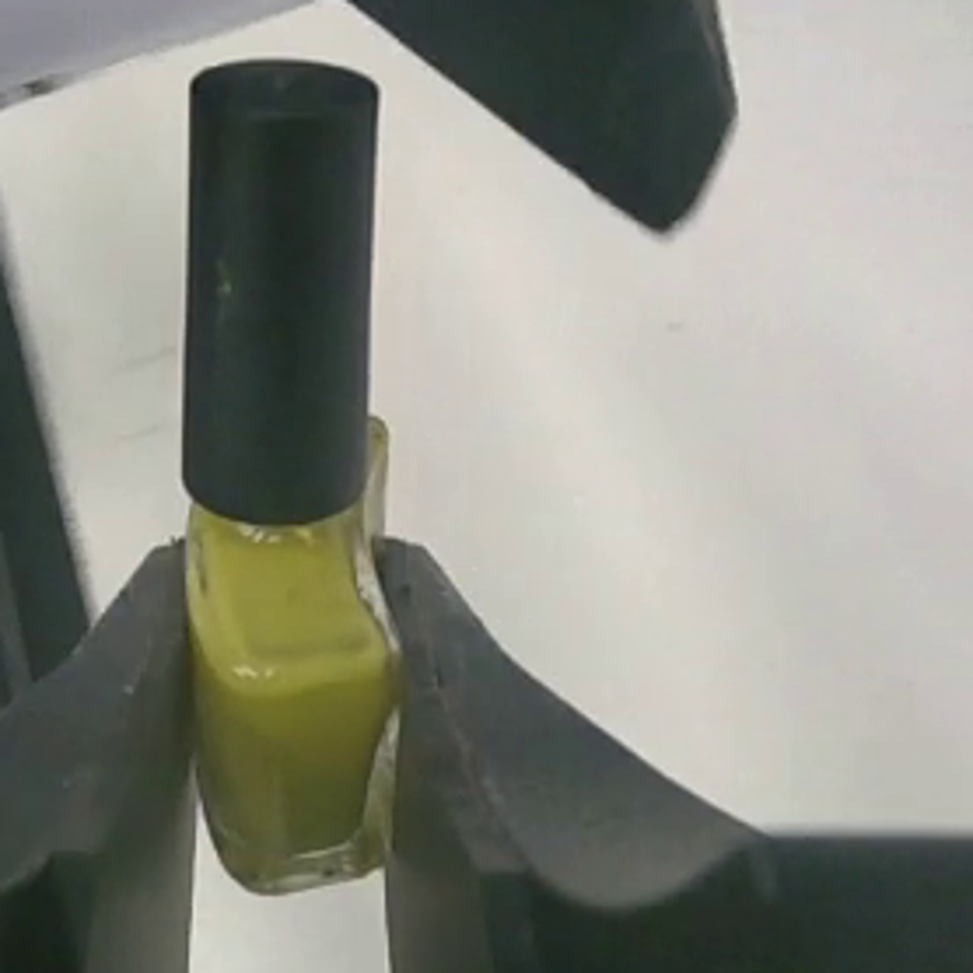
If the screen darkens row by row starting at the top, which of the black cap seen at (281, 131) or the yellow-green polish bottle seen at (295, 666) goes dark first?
the black cap
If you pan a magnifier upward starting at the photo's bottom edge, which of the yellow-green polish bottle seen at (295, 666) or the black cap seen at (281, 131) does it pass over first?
the yellow-green polish bottle
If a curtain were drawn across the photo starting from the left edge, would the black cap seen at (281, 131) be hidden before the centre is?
yes
